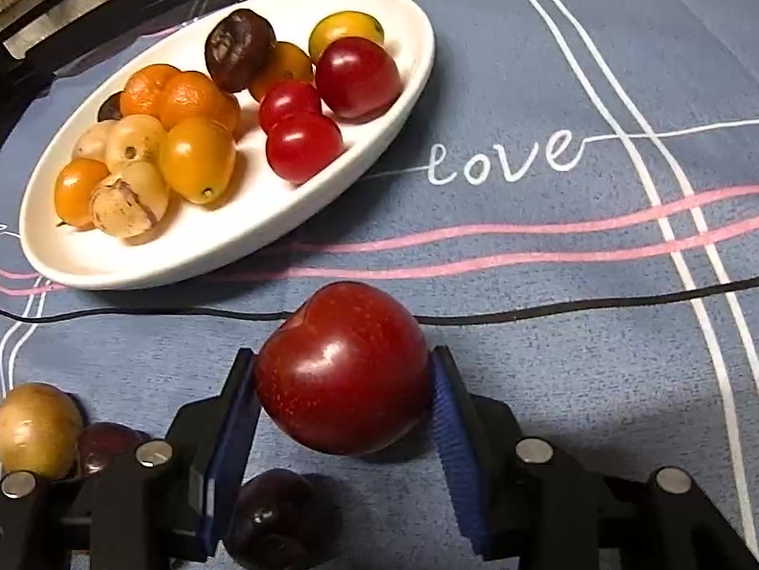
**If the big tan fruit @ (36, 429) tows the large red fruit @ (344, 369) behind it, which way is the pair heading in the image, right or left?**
left

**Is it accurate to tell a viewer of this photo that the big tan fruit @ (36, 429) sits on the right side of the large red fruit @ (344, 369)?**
no

